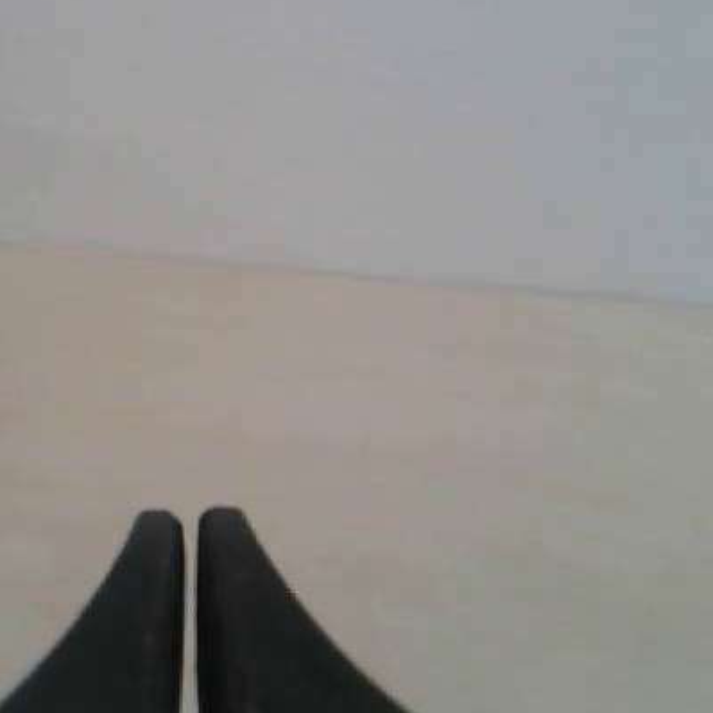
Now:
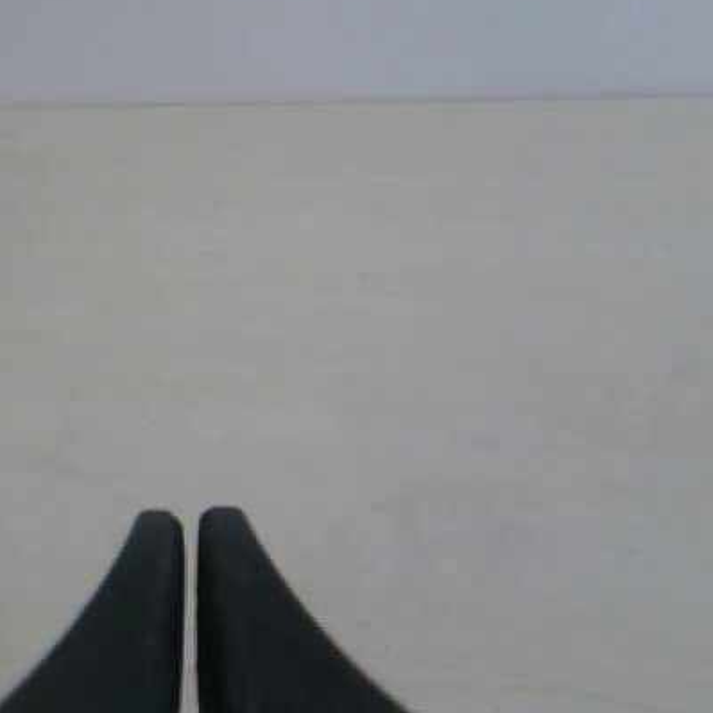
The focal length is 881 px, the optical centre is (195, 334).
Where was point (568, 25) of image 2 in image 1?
[558, 234]
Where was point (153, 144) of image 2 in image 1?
[164, 298]
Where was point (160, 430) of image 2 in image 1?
hidden
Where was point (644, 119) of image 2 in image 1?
[625, 326]
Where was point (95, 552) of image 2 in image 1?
hidden
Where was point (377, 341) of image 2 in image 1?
[361, 518]
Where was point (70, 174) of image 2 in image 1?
[83, 319]
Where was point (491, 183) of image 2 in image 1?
[479, 373]
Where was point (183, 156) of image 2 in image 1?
[192, 313]
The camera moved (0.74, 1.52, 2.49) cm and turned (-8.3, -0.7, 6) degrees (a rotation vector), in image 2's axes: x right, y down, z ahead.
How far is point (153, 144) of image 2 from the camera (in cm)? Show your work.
Same point in image 1: (164, 298)
Lens distortion: small
Without the rotation = (164, 298) rotated by (8.3, 0.7, -6) degrees = (164, 172)
Parallax in y = 172 - 144 = 28 px
Pixels from centre = 172 - 334 = -162 px
Depth = (focal length * move down - pixels from centre * move ahead) / parallax = (881 * 1.52 - (-162) * 2.49) / 28 = (1339.12 - (-403.38)) / 28 = 1742.5 / 28 = 62.2 cm
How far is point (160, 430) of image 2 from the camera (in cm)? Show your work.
Same point in image 1: hidden, so can't triangulate
Depth by eye: about 39.2 cm
